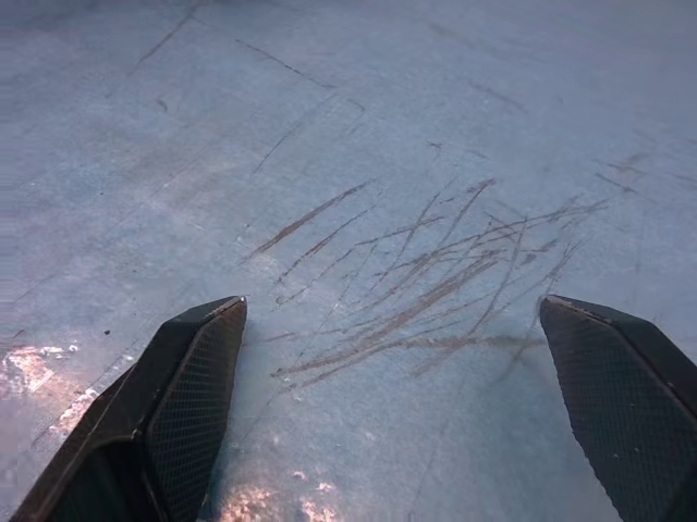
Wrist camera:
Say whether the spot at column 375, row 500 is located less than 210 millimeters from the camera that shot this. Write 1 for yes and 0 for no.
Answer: 1
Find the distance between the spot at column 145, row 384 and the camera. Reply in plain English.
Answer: Looks like 64 millimeters.
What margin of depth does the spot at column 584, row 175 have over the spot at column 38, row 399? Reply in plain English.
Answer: Approximately 65 millimeters.
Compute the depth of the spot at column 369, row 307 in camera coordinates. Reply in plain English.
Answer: The spot at column 369, row 307 sits about 119 millimeters away.
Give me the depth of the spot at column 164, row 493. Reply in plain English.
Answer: 62 millimeters.
